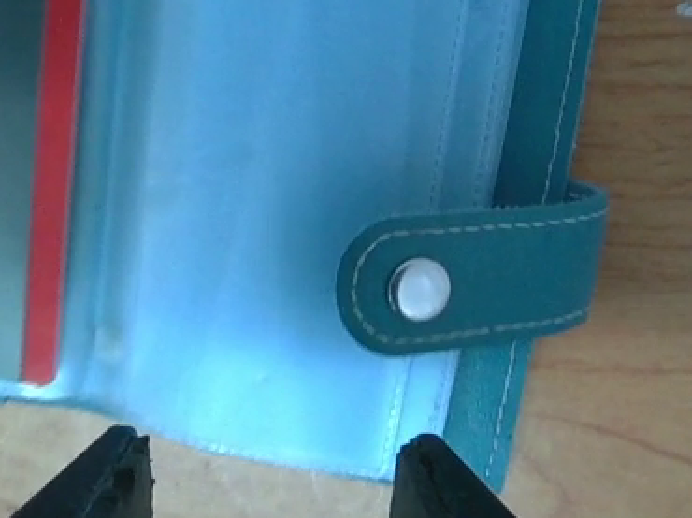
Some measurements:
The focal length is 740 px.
From this photo, how wide is the strap seen at (504, 273)? [cm] Round it. Answer: 2
Range to the strap seen at (504, 273)? [cm] Round it. Answer: 11
